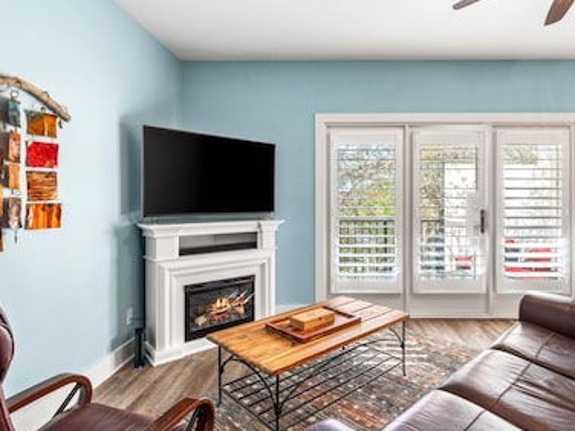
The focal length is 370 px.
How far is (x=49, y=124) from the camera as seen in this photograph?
2.10m

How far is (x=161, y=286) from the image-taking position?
2.77 metres

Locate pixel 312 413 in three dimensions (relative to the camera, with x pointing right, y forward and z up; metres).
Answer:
(0.15, 2.04, -1.07)

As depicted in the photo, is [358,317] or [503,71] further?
[503,71]

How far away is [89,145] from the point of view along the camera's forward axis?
8.01ft

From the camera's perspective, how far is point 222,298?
306 cm

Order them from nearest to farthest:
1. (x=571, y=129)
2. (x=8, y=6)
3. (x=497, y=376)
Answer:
1. (x=497, y=376)
2. (x=8, y=6)
3. (x=571, y=129)

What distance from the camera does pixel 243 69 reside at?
361 cm

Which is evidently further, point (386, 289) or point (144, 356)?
point (386, 289)

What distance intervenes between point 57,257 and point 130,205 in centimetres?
77

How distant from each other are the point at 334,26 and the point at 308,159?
1.24 metres

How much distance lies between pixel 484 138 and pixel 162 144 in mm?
2870

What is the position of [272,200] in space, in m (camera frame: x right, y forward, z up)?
(-0.11, 3.46, 0.14)

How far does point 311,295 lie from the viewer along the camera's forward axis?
12.0ft

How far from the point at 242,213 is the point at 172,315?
39.2 inches

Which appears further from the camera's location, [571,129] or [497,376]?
[571,129]

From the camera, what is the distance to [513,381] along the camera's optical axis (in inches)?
57.1

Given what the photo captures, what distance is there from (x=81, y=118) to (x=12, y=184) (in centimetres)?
64

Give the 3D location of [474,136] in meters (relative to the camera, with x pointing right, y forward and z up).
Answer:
(1.84, 3.35, 0.77)

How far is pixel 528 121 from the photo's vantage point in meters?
3.25

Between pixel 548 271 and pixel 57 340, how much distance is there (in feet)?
13.0

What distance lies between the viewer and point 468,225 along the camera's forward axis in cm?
340

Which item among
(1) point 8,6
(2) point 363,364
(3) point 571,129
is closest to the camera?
(1) point 8,6
